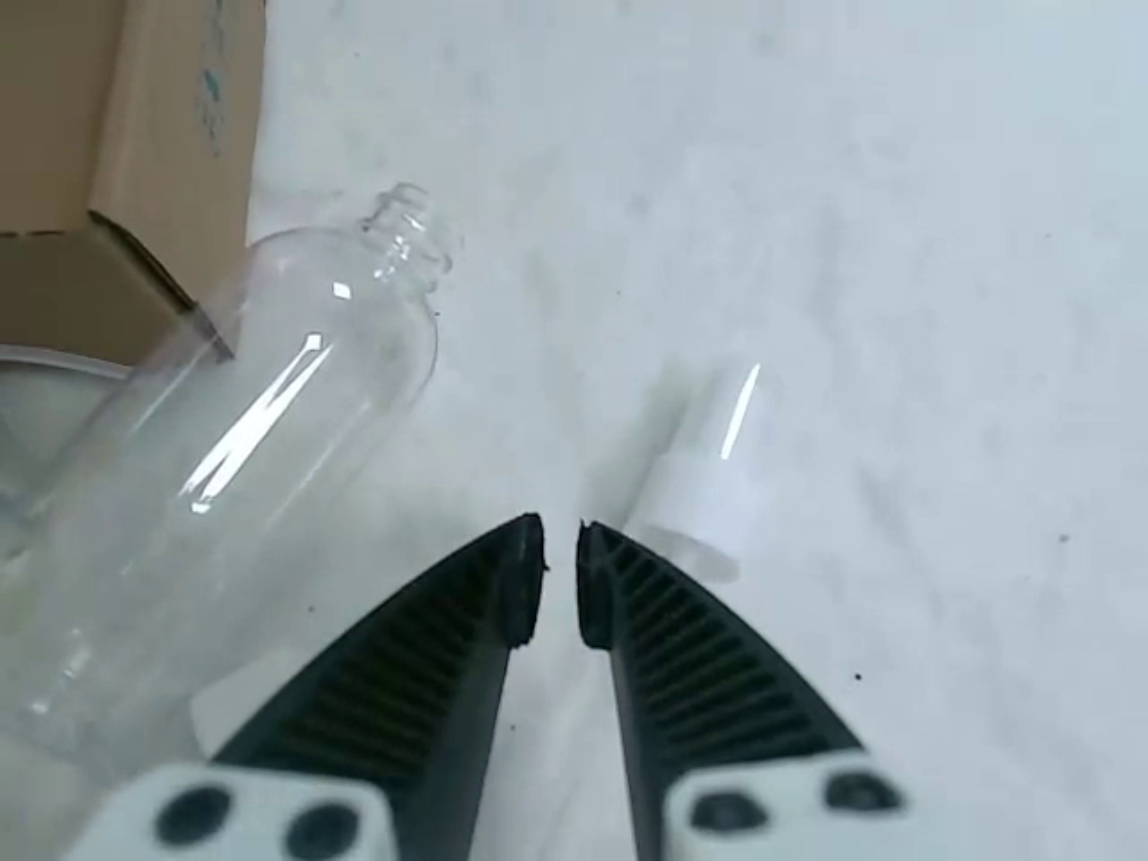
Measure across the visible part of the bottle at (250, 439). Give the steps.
Real size ≈ 13.7 cm
Edge pixels: (18, 731), (433, 210)
Size in the image = √((433 − 18)² + (731 − 210)²) = 666 px
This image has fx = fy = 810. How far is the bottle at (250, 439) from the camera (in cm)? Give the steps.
Depth = focal length × real size ÷ size in the image = 810 × 13.7 ÷ 666 = 16.7 cm
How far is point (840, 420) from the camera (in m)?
0.187
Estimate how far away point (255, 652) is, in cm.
16.2
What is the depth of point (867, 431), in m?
0.186
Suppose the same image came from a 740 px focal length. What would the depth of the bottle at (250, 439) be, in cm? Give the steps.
Depth = focal length × real size ÷ size in the image = 740 × 13.7 ÷ 666 = 15.2 cm
